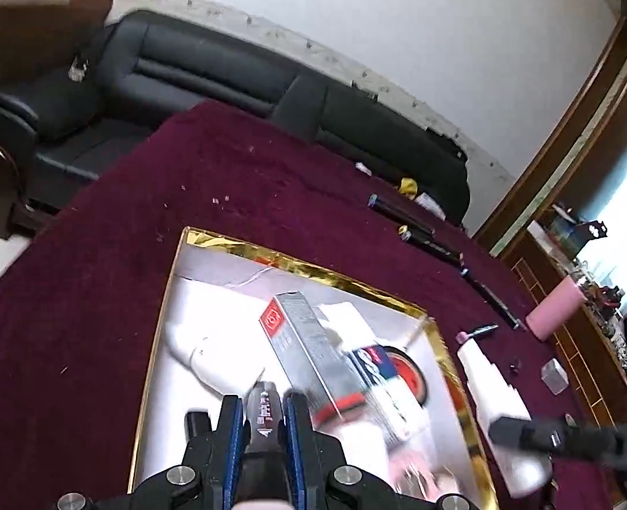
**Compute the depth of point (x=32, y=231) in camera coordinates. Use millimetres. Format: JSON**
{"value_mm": 991}

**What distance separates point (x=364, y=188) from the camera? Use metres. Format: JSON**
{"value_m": 0.621}

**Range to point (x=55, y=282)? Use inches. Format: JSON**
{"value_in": 6.7}

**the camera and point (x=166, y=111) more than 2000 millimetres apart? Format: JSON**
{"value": false}

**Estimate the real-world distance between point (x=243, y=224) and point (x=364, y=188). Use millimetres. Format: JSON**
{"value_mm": 339}

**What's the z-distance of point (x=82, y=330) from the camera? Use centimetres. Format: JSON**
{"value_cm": 15.8}

